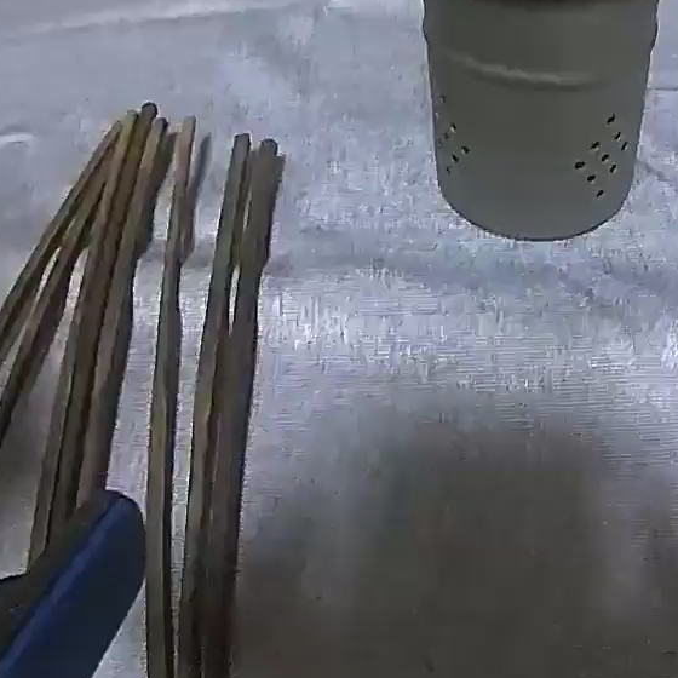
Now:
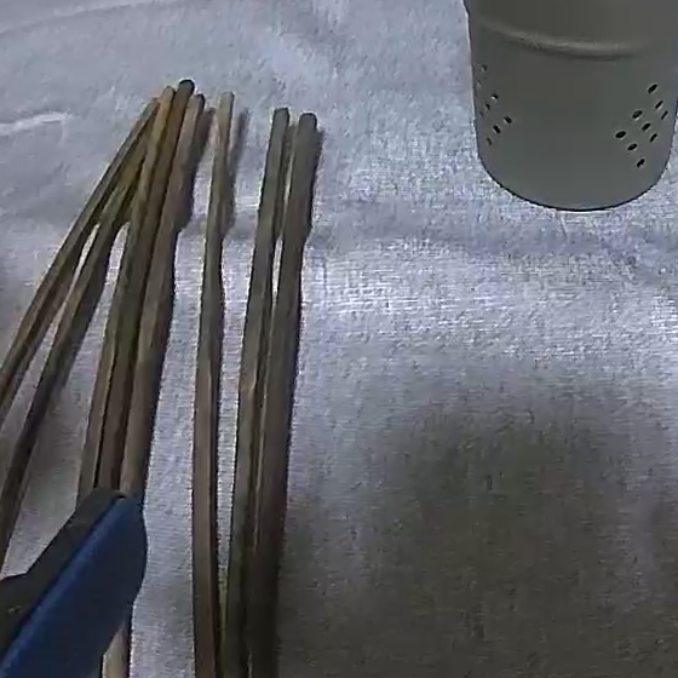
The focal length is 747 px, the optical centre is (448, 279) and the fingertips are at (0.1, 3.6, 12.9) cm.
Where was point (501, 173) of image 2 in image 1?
[460, 202]
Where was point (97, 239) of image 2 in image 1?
[58, 263]
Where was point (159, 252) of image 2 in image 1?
[118, 278]
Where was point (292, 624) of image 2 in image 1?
[244, 654]
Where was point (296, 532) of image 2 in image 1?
[248, 562]
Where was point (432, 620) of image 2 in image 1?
[382, 654]
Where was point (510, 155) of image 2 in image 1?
[468, 185]
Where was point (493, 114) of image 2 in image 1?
[452, 144]
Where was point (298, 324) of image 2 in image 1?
[254, 352]
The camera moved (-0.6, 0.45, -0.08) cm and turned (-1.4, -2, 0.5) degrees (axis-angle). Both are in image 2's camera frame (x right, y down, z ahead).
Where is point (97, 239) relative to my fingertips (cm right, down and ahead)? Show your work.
Match in image 1: (58, 263)
Lens distortion: too large to triangulate
Depth ≈ 26.7 cm
Right of the camera ≈ -13.6 cm
Down from the camera ≈ -1.6 cm
From the fingertips = (right, down, depth) - fingertips = (-13.6, -1.6, 26.7) - (0.1, 3.6, 12.9) = (-13.7, -5.2, 13.8) cm
Is that point where the fingertips would close? no
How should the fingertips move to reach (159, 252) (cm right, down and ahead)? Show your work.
Match in image 1: (118, 278)
Lens distortion: too large to triangulate
Depth ≈ 25.6 cm
Right of the camera ≈ -10.5 cm
Down from the camera ≈ -1.0 cm
From the fingertips = (right, down, depth) - fingertips = (-10.5, -1.0, 25.6) - (0.1, 3.6, 12.9) = (-10.6, -4.6, 12.7) cm
Is that point where the fingertips would close? no
